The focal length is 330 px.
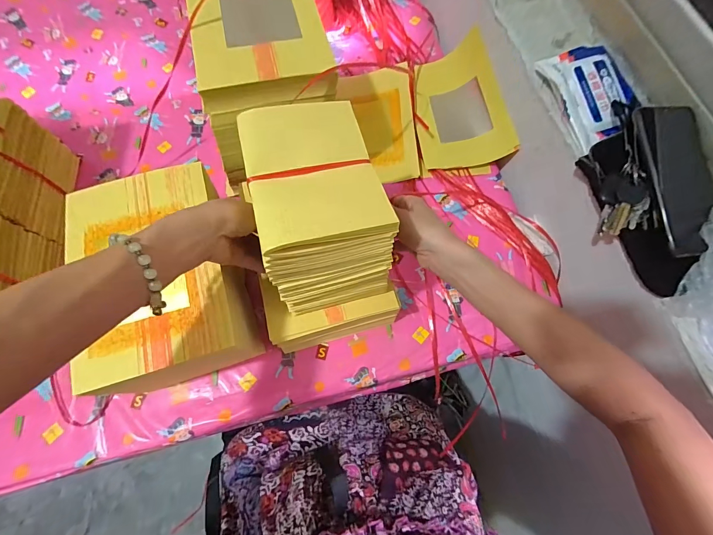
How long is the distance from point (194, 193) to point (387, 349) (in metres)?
0.322

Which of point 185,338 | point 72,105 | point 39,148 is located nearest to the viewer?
point 185,338

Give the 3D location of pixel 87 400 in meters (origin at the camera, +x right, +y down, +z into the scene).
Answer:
(-0.353, 0.174, 0.438)

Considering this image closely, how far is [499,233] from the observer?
0.525 metres

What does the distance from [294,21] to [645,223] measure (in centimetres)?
48.3

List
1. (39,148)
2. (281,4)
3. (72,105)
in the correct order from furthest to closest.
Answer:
(72,105), (39,148), (281,4)

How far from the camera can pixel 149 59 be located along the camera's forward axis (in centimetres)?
62.5

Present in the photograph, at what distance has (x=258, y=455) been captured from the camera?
573mm

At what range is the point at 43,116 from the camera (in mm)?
580

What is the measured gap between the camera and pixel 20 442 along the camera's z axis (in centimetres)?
42.1

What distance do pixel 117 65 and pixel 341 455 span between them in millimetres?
788

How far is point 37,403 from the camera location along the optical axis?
43.2 centimetres

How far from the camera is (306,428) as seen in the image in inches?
23.22

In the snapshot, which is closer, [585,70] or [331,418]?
[585,70]

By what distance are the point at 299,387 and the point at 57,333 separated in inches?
11.73

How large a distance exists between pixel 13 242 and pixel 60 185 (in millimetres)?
129

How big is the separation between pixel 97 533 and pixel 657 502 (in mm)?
1391

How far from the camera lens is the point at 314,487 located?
16.86 inches

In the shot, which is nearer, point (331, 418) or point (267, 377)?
point (267, 377)

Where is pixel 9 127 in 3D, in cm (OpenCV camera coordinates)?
(-45.5, -18.4, 43.7)

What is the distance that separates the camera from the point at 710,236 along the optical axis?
0.342 meters

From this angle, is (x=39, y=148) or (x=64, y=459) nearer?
(x=64, y=459)

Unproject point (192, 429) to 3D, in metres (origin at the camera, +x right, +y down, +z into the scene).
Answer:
(-0.212, 0.211, 0.432)
